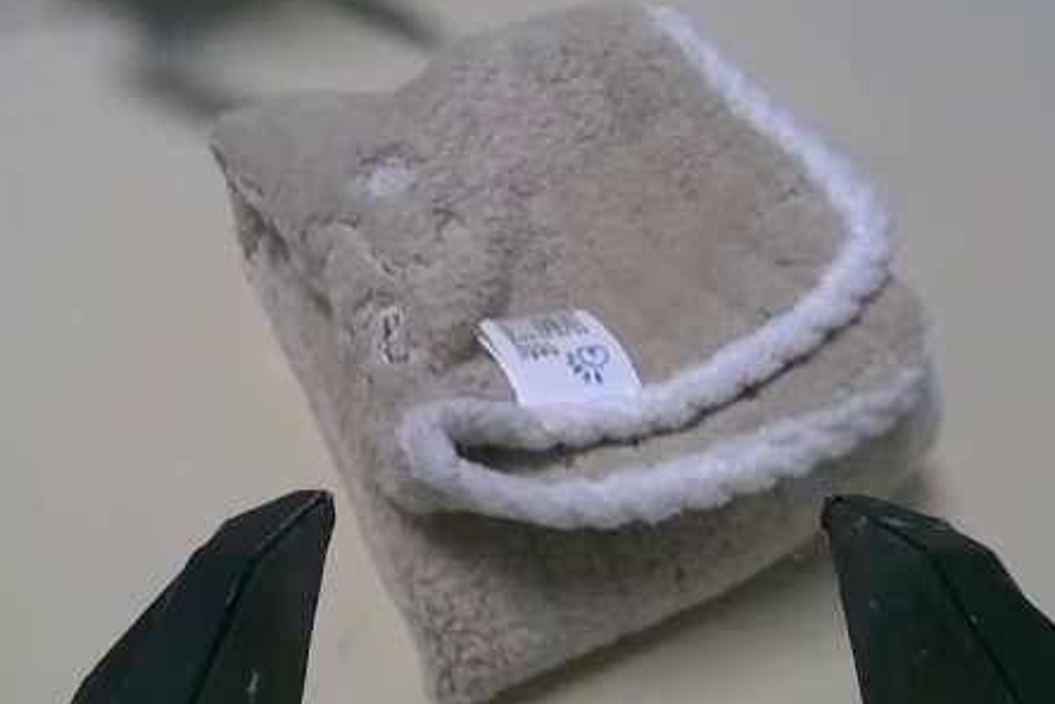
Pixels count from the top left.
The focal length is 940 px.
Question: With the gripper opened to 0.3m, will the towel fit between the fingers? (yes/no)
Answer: yes

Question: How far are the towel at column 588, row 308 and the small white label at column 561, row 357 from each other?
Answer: Looks like 0.017m.

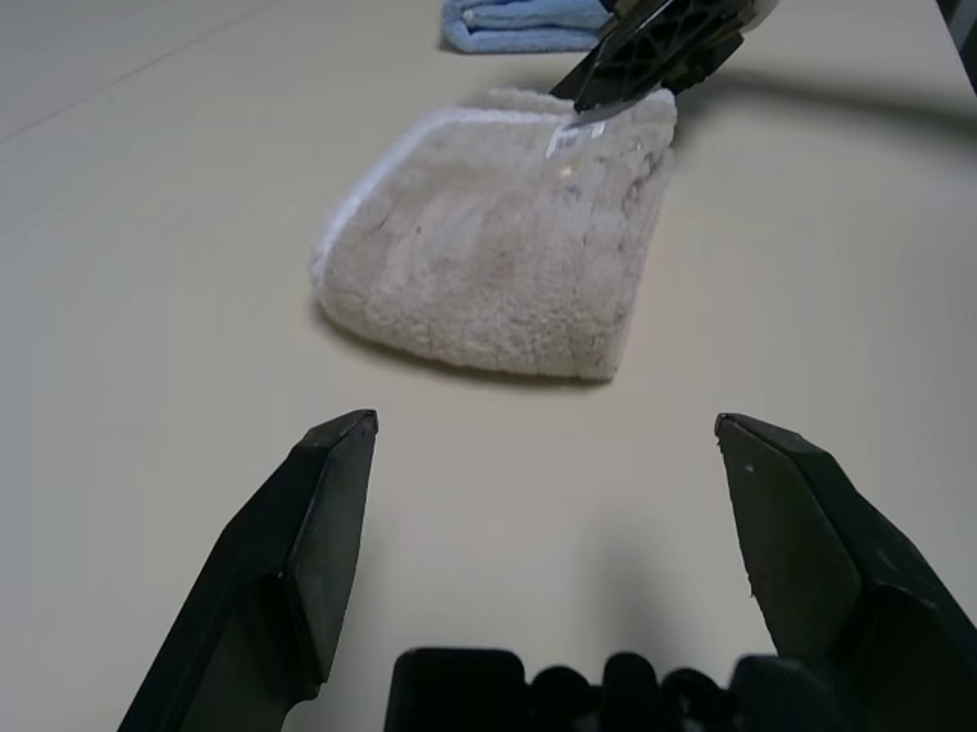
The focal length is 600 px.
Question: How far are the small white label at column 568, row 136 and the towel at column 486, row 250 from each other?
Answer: Looks like 0.088m.

